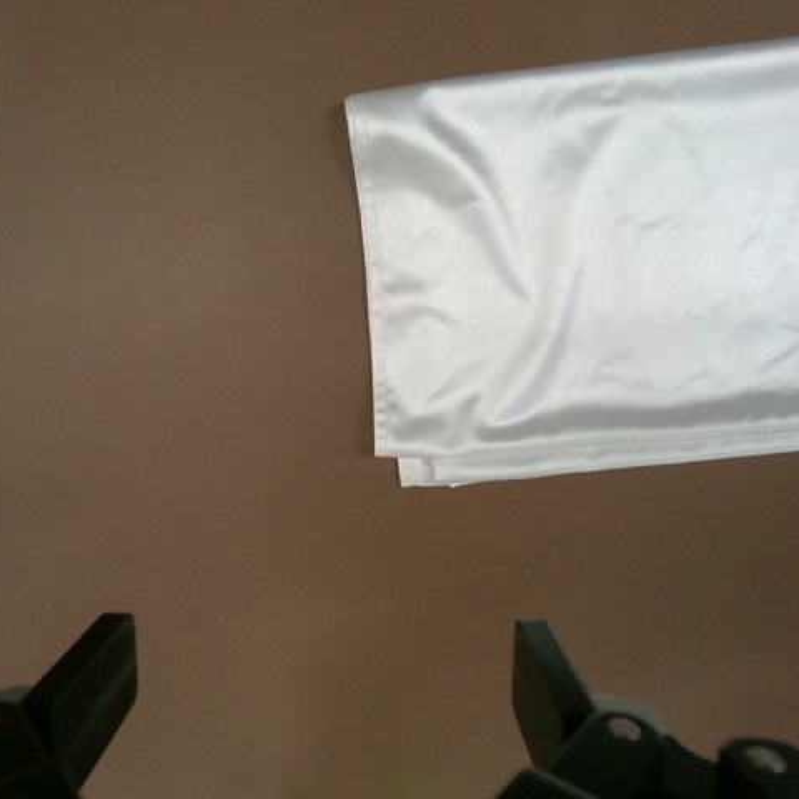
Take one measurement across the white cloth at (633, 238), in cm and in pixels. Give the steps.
Actual span ~ 35.0 cm
Opposite edges: (616, 62), (656, 463)
Apparent span = sqrt((656 - 616)**2 + (463 - 62)**2) = 403 px
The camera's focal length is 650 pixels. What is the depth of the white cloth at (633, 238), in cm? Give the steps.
Distance = focal length * actual span / apparent span = 650 * 35.0 / 403 = 56.5 cm
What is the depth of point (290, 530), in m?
0.620
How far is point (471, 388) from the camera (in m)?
0.587
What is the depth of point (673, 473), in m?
0.601
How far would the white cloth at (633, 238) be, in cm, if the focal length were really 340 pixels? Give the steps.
Distance = focal length * actual span / apparent span = 340 * 35.0 / 403 = 29.5 cm
